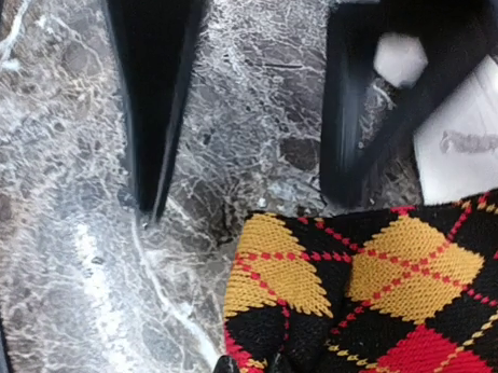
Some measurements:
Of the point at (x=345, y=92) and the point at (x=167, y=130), the point at (x=345, y=92) is lower.
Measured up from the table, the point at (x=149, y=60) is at 7.1 cm.
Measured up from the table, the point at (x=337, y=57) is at 3.7 cm.
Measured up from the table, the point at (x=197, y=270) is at 0.0 cm.
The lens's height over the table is 11.6 cm.
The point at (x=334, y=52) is 3.7 cm above the table.
